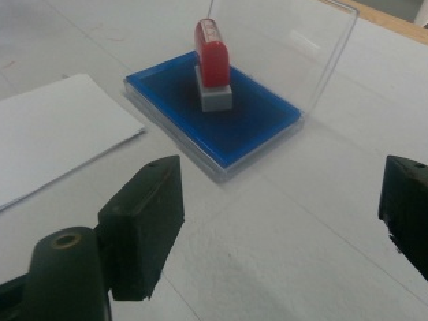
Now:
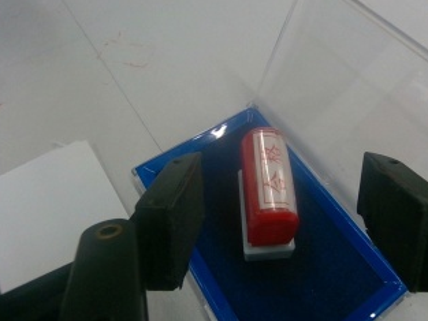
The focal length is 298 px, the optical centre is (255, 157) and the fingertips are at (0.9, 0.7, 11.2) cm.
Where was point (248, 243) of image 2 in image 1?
[203, 88]
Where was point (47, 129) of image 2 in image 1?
[53, 71]
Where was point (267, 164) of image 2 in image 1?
[209, 30]
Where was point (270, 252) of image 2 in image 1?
[217, 94]
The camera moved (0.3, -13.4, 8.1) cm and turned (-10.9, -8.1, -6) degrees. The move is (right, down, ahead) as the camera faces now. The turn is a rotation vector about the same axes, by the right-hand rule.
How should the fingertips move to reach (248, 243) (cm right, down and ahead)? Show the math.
In image 1: (203, 88)
Lens distortion: small
With the camera's turn undone = (203, 88) rotated by (10.9, 8.1, 6) degrees = (255, 23)
Shift in y = 23 - 243 = -220 px
Pixels from centre = 23 - 157 = -134 px
Depth = (focal length * move down - pixels from centre * move ahead) / shift = (298 * (-13.4) - (-134) * 8.1) / (-220) = (-3993.2 - (-1085.4)) / (-220) = -2907.8 / (-220) = 13.2 cm
Right of the camera = (x - centre x) * depth / focal length = (248 - 255) * 13.2 / 298 = -0.3 cm
Down from the camera = (y - centre y) * depth / focal length = (243 - 157) * 13.2 / 298 = 3.8 cm
Offset = (right, down, depth) - fingertips = (-0.3, 3.8, 13.2) - (0.9, 0.7, 11.2) = (-1.2, 3.1, 2.0) cm
Is that point where the fingertips would close? no
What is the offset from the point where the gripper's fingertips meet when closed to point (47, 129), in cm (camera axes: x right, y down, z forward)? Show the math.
In image 1: (53, 71)
Lens distortion: small
With the camera's turn undone = (53, 71) rotated by (10.9, 8.1, 6) degrees = (109, -4)
Shift in y = -4 - 129 = -133 px
Pixels from centre = -4 - 157 = -161 px
Depth = (focal length * move down - pixels from centre * move ahead) / shift = (298 * (-13.4) - (-161) * 8.1) / (-133) = (-3993.2 - (-1304.1)) / (-133) = -2689.1 / (-133) = 20.2 cm
Right of the camera = (x - centre x) * depth / focal length = (47 - 255) * 20.2 / 298 = -14.1 cm
Down from the camera = (y - centre y) * depth / focal length = (129 - 157) * 20.2 / 298 = -1.9 cm
Offset = (right, down, depth) - fingertips = (-14.1, -1.9, 20.2) - (0.9, 0.7, 11.2) = (-15.0, -2.6, 9.0) cm
Is that point where the fingertips would close? no
